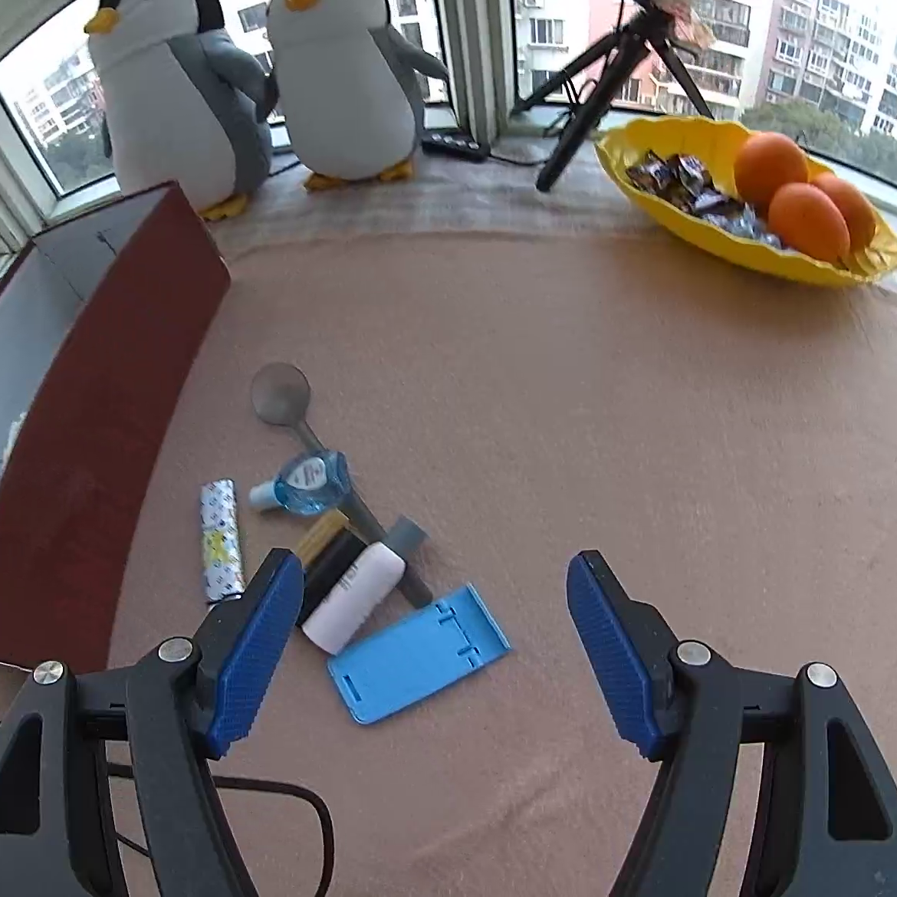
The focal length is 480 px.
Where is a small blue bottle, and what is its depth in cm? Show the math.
Position in the image: (313, 483)
Edge pixels: (293, 459), (305, 515)
Size in the image = sqrt((305 - 293)^2 + (515 - 459)^2) = 57 px
Physical size: about 2.9 cm
Depth = focal length * physical size / size in the image = 480 * 2.9 / 57 = 24.4 cm
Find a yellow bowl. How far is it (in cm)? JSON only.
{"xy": [714, 140], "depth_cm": 32.4}
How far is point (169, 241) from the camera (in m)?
0.261
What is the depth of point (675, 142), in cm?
32.9
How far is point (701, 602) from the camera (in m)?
0.190
